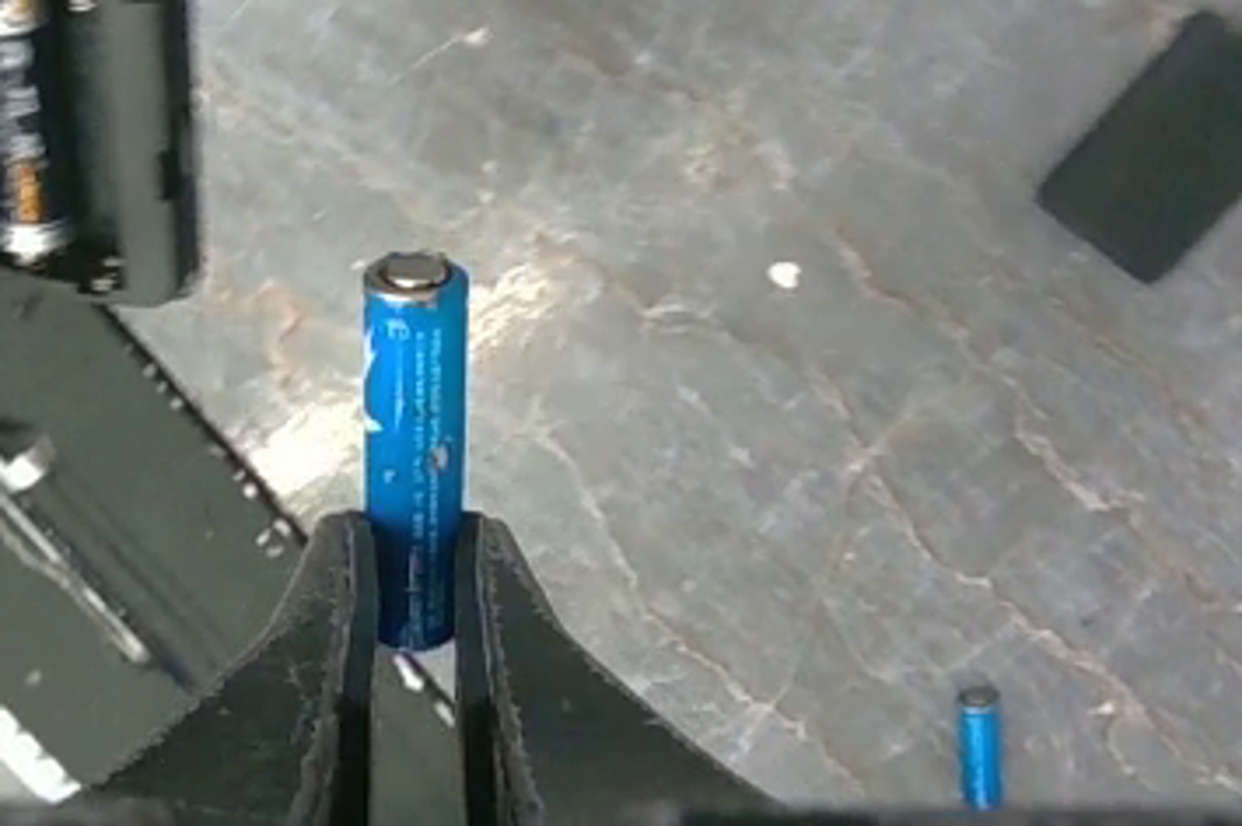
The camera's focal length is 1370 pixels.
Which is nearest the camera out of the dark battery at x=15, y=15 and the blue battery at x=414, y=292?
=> The blue battery
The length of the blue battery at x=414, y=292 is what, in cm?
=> 4.1 cm
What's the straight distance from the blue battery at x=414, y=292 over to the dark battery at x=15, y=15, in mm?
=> 78 mm
